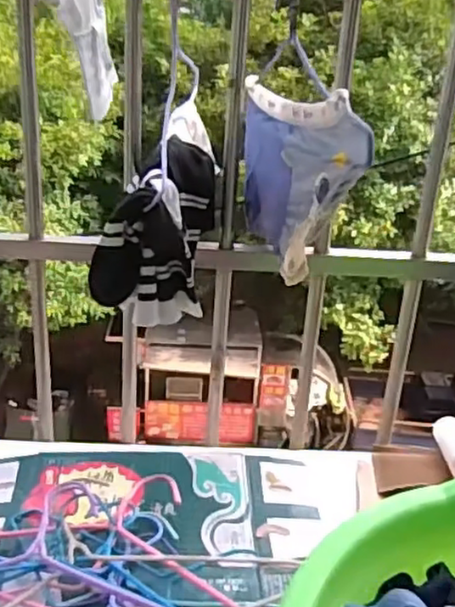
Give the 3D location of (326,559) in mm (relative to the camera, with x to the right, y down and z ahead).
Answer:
(75, 195, 518)

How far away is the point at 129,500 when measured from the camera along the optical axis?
0.757 metres

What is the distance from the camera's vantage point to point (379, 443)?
91.7cm

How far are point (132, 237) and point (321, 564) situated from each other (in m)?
0.345

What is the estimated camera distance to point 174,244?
0.671 metres

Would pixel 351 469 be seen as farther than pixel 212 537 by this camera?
Yes

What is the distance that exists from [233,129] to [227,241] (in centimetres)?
13.3

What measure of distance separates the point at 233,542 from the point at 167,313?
0.862ft

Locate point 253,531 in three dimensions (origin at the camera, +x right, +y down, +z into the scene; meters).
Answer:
(0.028, 0.255, 0.755)

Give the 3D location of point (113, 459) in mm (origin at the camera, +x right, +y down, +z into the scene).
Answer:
(-144, 196, 831)

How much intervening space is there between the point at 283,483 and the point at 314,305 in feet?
0.727

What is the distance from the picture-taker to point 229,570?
69.5 cm

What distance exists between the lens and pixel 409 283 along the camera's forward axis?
0.854m

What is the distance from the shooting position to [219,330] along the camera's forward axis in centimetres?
85.0

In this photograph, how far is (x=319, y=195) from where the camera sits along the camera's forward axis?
2.144 ft

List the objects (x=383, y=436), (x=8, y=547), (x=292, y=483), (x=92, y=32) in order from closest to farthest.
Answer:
(x=92, y=32) < (x=8, y=547) < (x=292, y=483) < (x=383, y=436)

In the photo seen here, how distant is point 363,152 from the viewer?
1.848 ft

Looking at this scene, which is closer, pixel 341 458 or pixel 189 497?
pixel 189 497

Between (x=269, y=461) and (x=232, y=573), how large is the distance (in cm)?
18.1

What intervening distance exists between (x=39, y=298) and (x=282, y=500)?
384 millimetres

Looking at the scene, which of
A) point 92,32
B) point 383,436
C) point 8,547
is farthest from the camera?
point 383,436

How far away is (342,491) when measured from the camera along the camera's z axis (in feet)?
2.728
